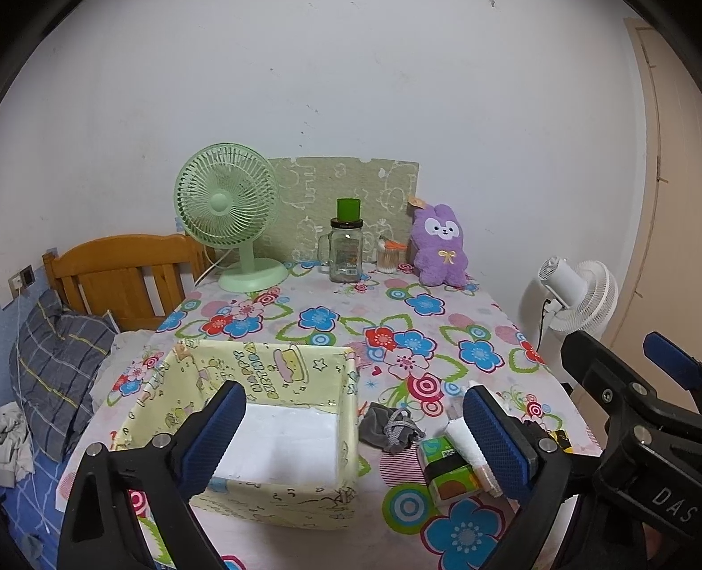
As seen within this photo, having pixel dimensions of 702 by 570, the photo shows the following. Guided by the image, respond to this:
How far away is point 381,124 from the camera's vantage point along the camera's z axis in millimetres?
611

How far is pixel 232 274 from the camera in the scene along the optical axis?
24.37 inches

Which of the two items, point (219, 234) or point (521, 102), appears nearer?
point (219, 234)

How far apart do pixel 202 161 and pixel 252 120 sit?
0.254 metres

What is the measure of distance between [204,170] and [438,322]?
0.525 meters

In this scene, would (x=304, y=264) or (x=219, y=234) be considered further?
(x=304, y=264)

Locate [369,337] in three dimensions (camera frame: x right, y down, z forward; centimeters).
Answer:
(3.0, 8.7, 44.5)

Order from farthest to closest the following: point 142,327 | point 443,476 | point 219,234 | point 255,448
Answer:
point 142,327
point 219,234
point 255,448
point 443,476

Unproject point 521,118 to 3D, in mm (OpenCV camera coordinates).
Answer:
(494, -503, 581)

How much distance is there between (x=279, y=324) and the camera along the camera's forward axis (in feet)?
1.554

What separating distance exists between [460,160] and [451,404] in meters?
0.621

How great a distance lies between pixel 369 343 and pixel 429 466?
0.768 feet

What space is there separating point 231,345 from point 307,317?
239 mm

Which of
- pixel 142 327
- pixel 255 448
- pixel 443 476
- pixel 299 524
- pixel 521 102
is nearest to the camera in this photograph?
pixel 299 524

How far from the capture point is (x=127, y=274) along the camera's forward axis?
2.287 feet

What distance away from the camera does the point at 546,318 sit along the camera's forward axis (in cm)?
68.9

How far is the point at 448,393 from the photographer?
0.329m

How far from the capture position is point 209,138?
0.592 m

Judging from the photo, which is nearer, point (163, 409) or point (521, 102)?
point (163, 409)

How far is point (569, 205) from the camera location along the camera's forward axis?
69.0 cm

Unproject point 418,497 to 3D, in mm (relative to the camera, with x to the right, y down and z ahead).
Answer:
(66, 203, 201)

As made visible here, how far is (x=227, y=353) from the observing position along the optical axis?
26.2cm

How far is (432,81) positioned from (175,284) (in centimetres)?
94.0
